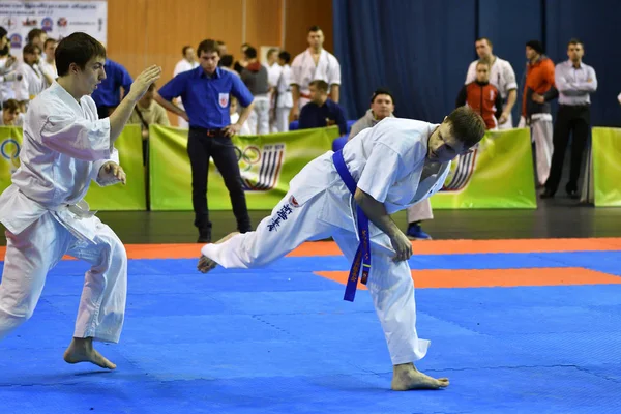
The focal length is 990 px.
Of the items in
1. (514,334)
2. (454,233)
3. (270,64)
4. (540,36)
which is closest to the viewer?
(514,334)

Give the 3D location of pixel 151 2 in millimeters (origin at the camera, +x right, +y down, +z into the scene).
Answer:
(-3042, -3914, 19000)

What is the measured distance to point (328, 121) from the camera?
12.2 meters

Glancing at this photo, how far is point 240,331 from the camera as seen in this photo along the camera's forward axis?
5535mm

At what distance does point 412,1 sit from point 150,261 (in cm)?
1235

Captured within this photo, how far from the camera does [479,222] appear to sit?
10.9 metres

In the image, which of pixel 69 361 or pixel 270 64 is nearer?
pixel 69 361

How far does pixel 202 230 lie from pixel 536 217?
414cm

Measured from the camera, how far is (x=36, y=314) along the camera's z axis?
595cm

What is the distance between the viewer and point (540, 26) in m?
19.9

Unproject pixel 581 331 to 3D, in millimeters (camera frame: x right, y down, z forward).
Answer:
(1516, 699, 5559)

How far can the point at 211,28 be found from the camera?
19.4 meters

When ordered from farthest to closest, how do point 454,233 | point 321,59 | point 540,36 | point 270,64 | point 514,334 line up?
point 540,36
point 270,64
point 321,59
point 454,233
point 514,334

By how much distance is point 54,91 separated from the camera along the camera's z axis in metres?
4.11

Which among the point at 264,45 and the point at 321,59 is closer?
the point at 321,59

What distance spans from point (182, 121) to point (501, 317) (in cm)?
1256

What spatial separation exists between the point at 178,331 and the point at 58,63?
1.92 metres

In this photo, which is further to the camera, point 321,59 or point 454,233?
point 321,59

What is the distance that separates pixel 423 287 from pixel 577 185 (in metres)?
7.67

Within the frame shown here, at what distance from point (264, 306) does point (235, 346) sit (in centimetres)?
111

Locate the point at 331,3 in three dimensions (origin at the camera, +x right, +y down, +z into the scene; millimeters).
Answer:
(429, -4115, 20078)

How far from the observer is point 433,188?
4324 mm

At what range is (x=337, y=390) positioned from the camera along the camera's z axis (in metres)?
4.30
